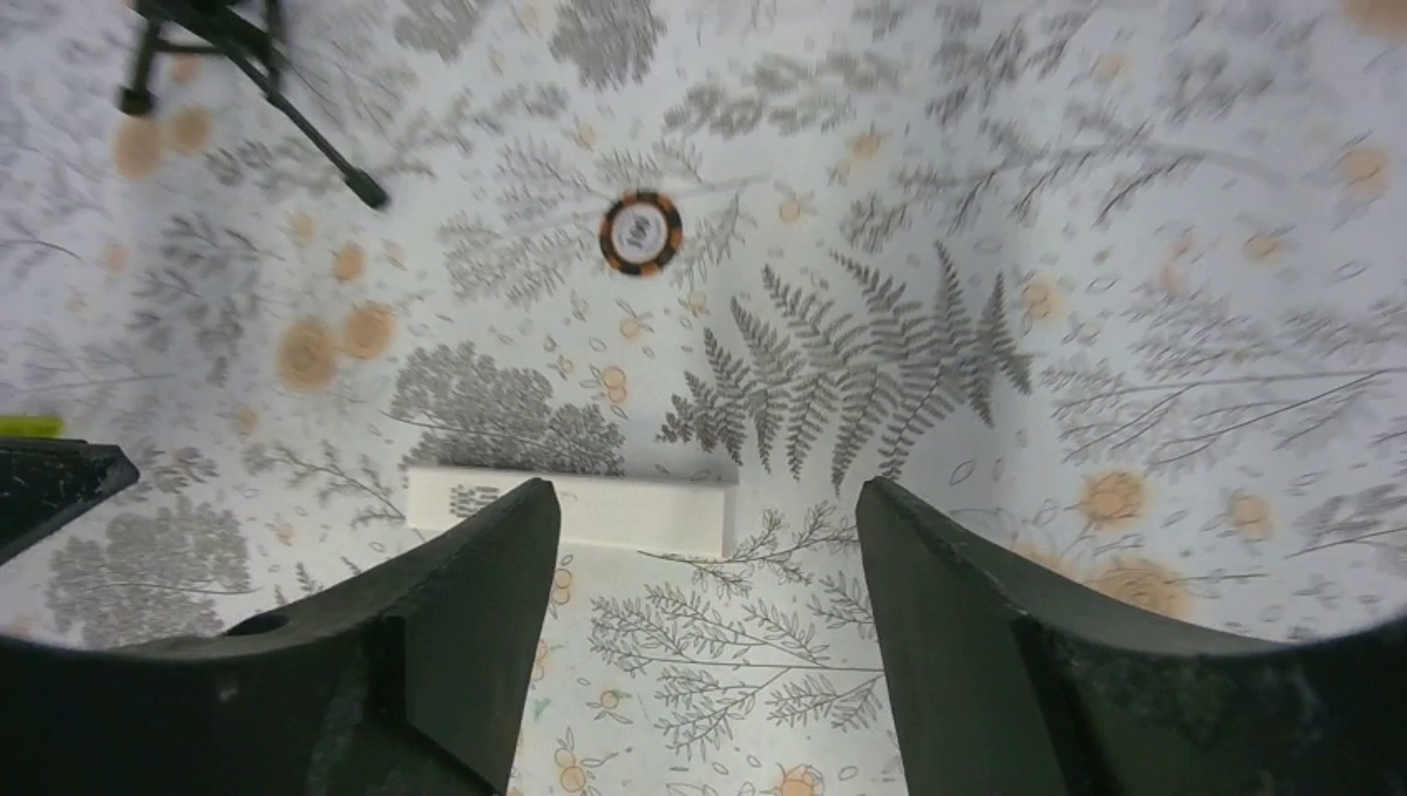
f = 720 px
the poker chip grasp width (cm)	4
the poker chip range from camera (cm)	33
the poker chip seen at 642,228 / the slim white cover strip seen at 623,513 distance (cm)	13
